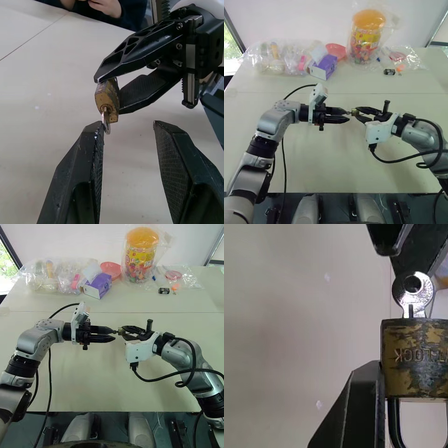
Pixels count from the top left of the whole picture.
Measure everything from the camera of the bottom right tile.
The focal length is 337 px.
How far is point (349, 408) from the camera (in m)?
0.073
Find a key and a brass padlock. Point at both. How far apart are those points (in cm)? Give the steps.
Key: pixel (414, 289), depth ~ 10.6 cm
Brass padlock: pixel (423, 358), depth ~ 9.4 cm
Difference in the image plane ~ 2.2 cm
Depth difference = 10.6 - 9.4 = 1.2 cm
Straight-line distance = sqrt(difference in the image plane**2 + depth difference**2) = sqrt(2.2**2 + 1.2**2) = 2.5 cm
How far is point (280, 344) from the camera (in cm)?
17.7
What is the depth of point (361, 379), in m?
0.085
